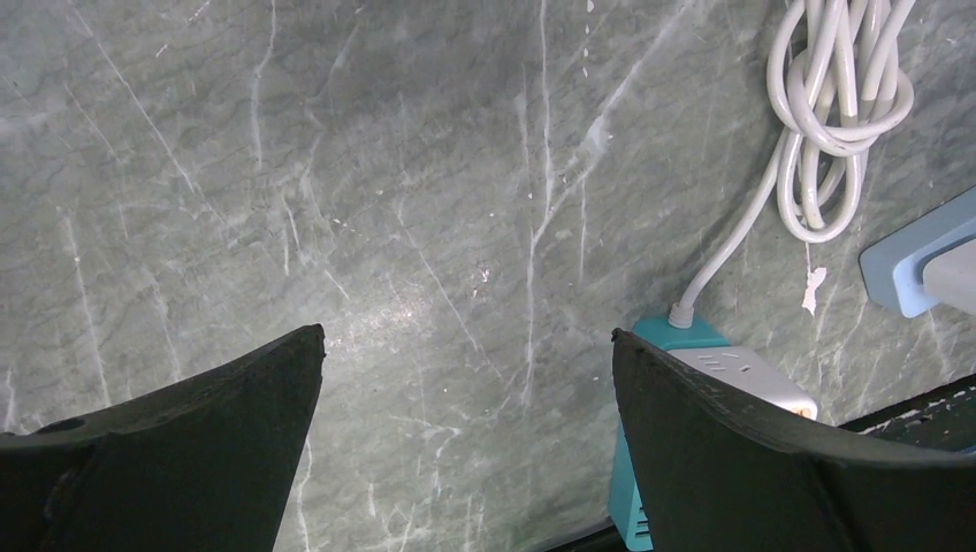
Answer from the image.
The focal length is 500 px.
How far do I shift left or right to line up with the light-blue power strip @ <632, 522> (metres)? Round it. Digits only. Use signs: + is right.
0.10
